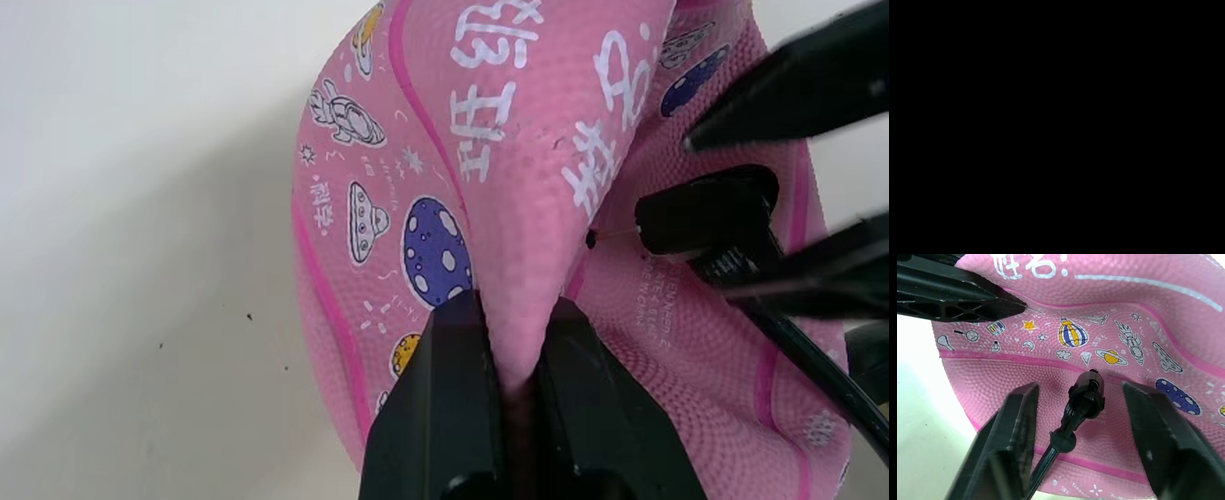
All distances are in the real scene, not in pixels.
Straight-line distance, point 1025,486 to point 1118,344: 8.5 centimeters.
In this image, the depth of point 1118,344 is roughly 11.5 centimeters.
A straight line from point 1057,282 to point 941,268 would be 5.1 centimeters long.
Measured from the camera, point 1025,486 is 6.9 centimeters away.
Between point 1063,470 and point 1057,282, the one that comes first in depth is point 1057,282.
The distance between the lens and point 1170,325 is 7.4 centimeters.
